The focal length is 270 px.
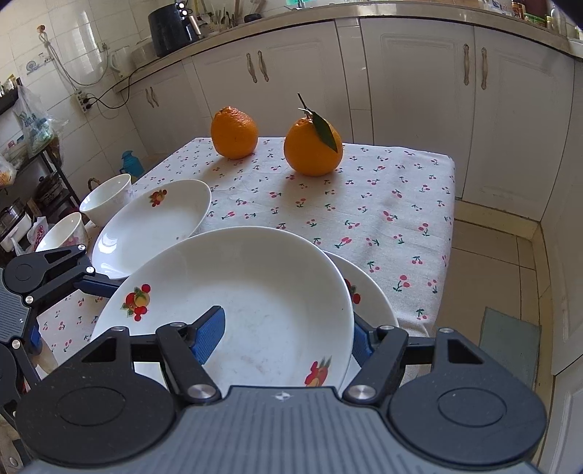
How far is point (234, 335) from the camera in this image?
16.1cm

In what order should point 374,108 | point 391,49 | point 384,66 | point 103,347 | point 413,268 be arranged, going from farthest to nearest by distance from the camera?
point 374,108
point 384,66
point 391,49
point 413,268
point 103,347

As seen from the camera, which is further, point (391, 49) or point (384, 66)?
point (384, 66)

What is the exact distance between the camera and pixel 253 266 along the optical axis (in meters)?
0.18

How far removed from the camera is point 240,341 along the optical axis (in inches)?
6.20

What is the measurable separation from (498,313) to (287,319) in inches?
34.39

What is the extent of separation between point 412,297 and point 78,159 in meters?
2.03

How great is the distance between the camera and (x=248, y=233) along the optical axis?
0.18 metres

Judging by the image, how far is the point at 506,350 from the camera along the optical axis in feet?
1.86

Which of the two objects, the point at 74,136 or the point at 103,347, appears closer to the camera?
the point at 103,347

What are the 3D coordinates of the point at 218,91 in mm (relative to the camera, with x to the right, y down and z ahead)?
(-314, -780, 1147)

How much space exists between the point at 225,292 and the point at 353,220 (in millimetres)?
171

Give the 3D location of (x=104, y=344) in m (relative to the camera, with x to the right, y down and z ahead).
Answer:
(-0.060, 0.032, 0.074)

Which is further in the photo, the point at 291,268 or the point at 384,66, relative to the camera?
the point at 384,66

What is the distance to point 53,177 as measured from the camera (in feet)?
3.74

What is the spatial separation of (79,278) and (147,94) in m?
1.72

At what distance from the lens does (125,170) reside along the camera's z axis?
157.4cm

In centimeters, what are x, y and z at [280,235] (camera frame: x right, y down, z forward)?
(-0.1, -0.9, 17.1)

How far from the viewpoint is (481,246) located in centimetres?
85.0

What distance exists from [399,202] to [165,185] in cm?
32.8

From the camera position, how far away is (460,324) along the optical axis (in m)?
0.69

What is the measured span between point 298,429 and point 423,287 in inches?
8.02

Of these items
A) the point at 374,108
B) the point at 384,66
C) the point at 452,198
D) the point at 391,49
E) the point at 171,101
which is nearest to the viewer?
the point at 452,198
